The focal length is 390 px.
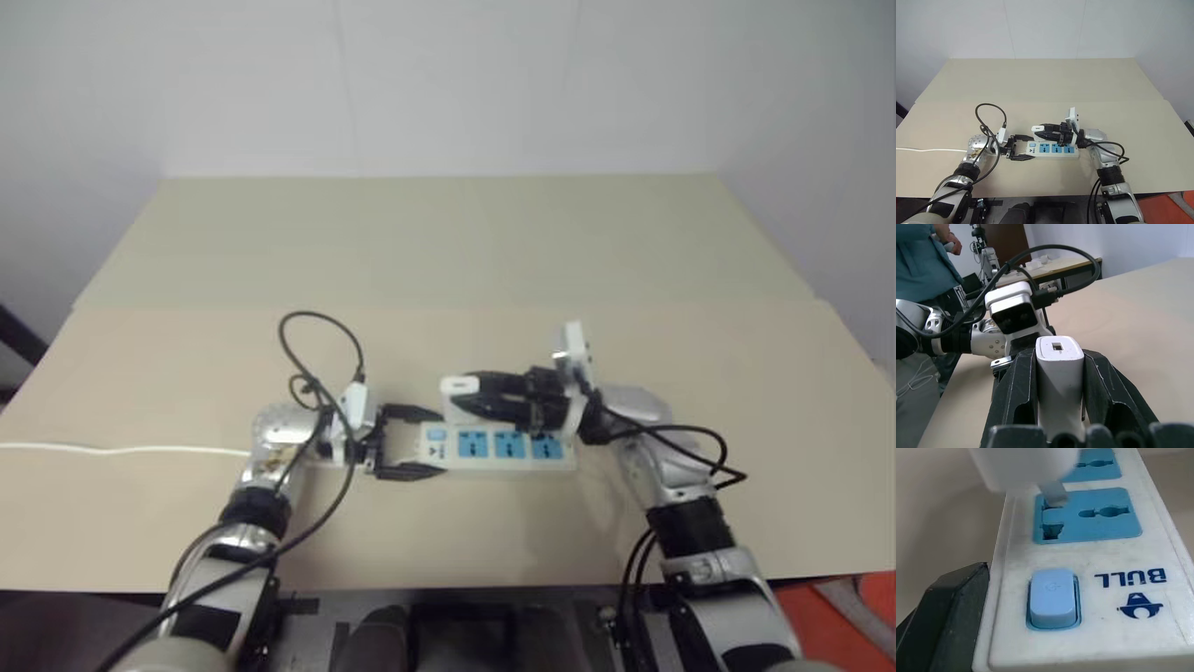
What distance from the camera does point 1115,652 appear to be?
0.083 metres

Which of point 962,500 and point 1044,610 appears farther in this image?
point 962,500

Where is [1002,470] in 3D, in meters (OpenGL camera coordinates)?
(-0.008, 0.018, -0.078)

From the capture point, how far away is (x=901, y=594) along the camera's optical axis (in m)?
0.156

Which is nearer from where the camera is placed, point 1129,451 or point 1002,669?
point 1002,669

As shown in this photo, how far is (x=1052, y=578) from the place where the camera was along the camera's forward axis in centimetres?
9.8

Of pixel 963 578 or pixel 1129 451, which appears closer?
pixel 963 578

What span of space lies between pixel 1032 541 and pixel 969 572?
0.029 m

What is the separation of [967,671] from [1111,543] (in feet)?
0.180

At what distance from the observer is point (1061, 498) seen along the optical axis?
0.131m

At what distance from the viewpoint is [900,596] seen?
155 millimetres

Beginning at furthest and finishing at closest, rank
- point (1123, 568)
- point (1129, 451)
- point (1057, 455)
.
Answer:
point (1129, 451), point (1123, 568), point (1057, 455)

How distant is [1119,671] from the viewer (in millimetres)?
84

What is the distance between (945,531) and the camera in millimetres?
192

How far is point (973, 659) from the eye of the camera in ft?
0.281

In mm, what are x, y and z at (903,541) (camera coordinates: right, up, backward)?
(-67, 9, -187)

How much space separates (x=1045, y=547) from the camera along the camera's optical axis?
0.115m

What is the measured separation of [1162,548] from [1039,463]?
1.98 inches

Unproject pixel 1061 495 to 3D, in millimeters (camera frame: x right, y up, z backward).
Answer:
(6, 22, -130)

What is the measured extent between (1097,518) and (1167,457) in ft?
0.467

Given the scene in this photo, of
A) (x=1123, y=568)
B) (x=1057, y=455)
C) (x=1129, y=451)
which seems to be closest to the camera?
(x=1057, y=455)

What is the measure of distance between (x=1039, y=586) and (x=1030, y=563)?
0.015m
